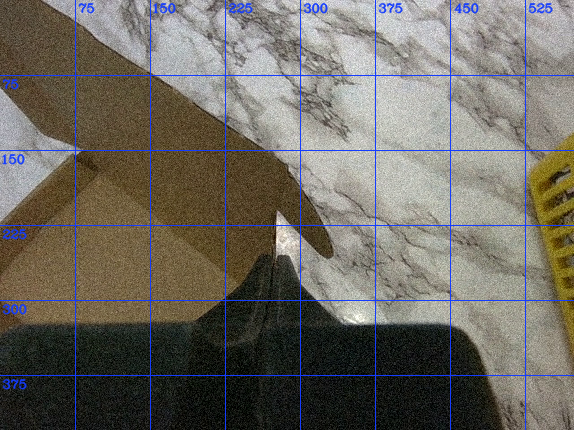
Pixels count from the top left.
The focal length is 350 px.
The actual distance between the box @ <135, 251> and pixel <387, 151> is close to 0.23 m.
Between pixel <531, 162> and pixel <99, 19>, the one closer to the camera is pixel <531, 162>.
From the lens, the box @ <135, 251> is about 0.28 m away.
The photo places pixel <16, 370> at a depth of 0.03 m.
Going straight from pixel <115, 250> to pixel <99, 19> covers 0.24 m.
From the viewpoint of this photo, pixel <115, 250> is 0.29 m away.
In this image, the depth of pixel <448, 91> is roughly 0.31 m.
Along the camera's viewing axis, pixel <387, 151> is 0.30 m out.
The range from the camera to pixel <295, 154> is 0.31 m.
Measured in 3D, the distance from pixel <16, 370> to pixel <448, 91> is 0.35 m.
